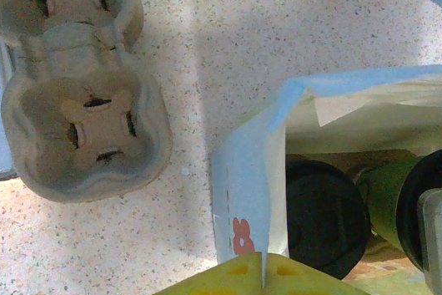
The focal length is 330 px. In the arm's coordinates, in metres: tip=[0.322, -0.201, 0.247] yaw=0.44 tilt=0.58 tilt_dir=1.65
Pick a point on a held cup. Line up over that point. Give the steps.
Held cup: pixel (410, 203)
Going straight down, the gripper lands at: (208, 202)
Gap right in the image ≈ 0.113 m
Gap up in the image ≈ 0.011 m
Image right, in the arm's axes = (cos(yaw), sin(yaw)) = (cos(0.44), sin(0.44)) = (0.905, 0.426)
Image up, in the arm's axes = (-sin(yaw), cos(yaw)) = (-0.426, 0.905)
Move = gap right * image right + gap up * image up = 0.113 * (0.905, 0.426) + 0.011 * (-0.426, 0.905) = (0.098, 0.058) m
Target = tip + move = (0.322, -0.201) + (0.098, 0.058) = (0.420, -0.143) m
Distance to move = sqrt(0.098^2 + 0.058^2) = 0.114 m
Already lined up (within 0.02 m)? 0.114 >= 0.02, so no
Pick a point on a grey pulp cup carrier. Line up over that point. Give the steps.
Grey pulp cup carrier: pixel (74, 120)
Going straight down, the gripper lands at: (208, 202)
Gap right in the image ≈ -0.113 m
Gap up in the image ≈ 0.071 m
Image right, in the arm's axes = (cos(yaw), sin(yaw)) = (cos(0.44), sin(0.44)) = (0.905, 0.426)
Image up, in the arm's axes = (-sin(yaw), cos(yaw)) = (-0.426, 0.905)
Move = gap right * image right + gap up * image up = -0.113 * (0.905, 0.426) + 0.071 * (-0.426, 0.905) = (-0.133, 0.016) m
Target = tip + move = (0.322, -0.201) + (-0.133, 0.016) = (0.189, -0.185) m
Distance to move = sqrt((-0.133)^2 + 0.016^2) = 0.134 m
Already lined up (within 0.02 m)? 0.134 >= 0.02, so no
